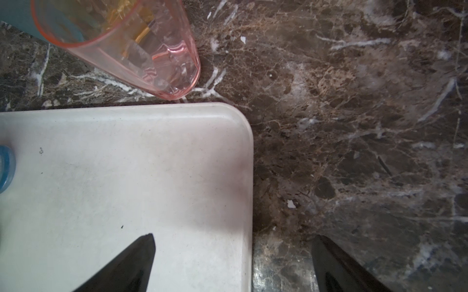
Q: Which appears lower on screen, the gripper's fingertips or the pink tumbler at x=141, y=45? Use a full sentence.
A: In the shot, the gripper's fingertips appear lower than the pink tumbler at x=141, y=45.
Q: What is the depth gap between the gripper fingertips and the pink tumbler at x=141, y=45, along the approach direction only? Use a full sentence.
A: The gripper's remaining advance to be level with the pink tumbler at x=141, y=45 is 2.0 in.
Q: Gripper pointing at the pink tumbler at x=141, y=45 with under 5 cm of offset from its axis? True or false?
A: false
